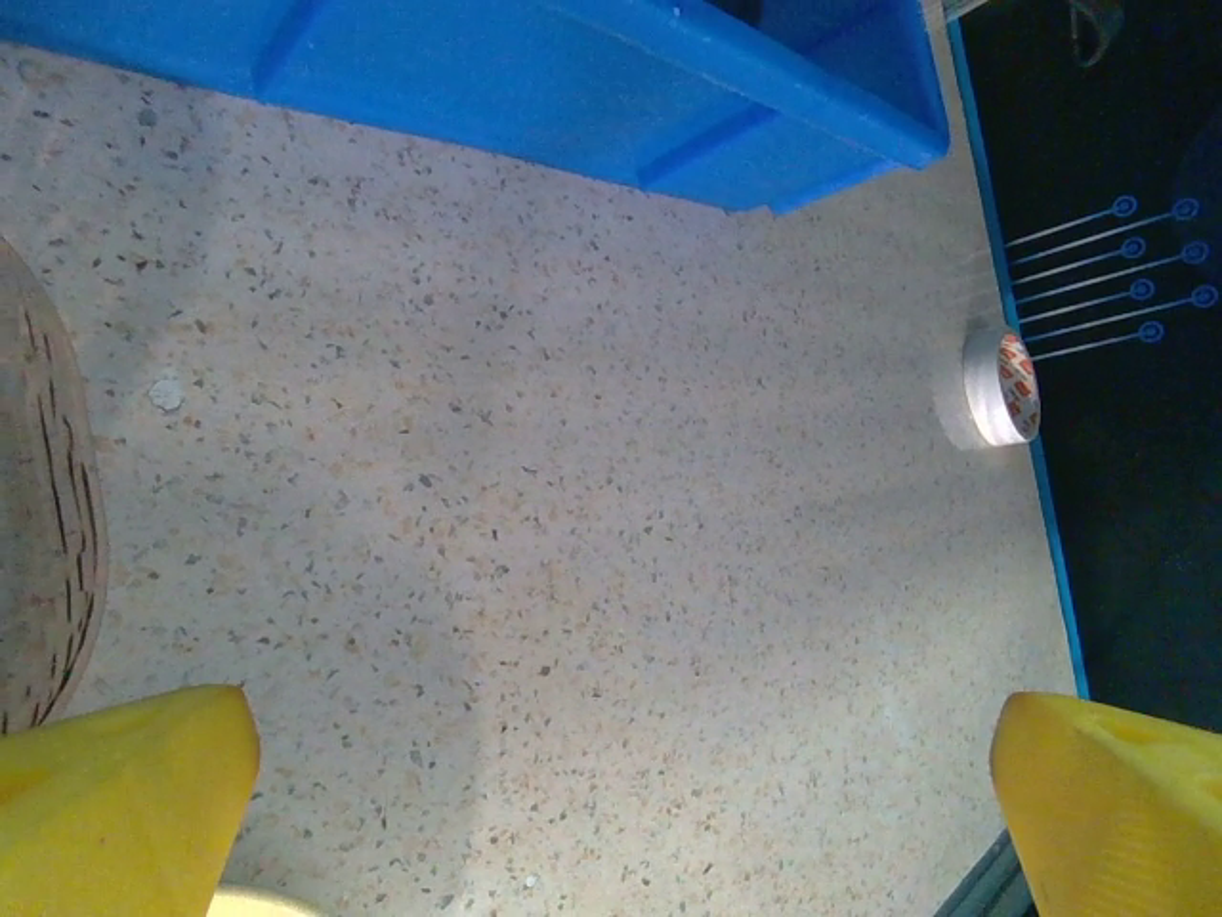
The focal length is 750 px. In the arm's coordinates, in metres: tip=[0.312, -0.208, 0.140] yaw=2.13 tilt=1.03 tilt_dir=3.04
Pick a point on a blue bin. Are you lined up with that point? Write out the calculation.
Blue bin: pixel (680, 100)
Spot straight below the gripper: (252, 693)
Offset right in the picture ≈ 0.082 m
Offset up in the picture ≈ 0.181 m
Picture right, in the arm's axes = (cos(yaw), sin(yaw)) = (cos(2.13), sin(2.13)) = (-0.531, 0.848)
Picture up, in the arm's axes = (-sin(yaw), cos(yaw)) = (-0.848, -0.531)
Move = offset right × picture right + offset up × picture up = 0.082 × (-0.531, 0.848) + 0.181 × (-0.848, -0.531) = (-0.197, -0.027) m
Target = tip + move = (0.312, -0.208) + (-0.197, -0.027) = (0.115, -0.235) m
Length of the move = √((-0.197)² + (-0.027)²) = 0.199 m
Lined up (within 0.02 m)? 0.199 ≥ 0.02, so no
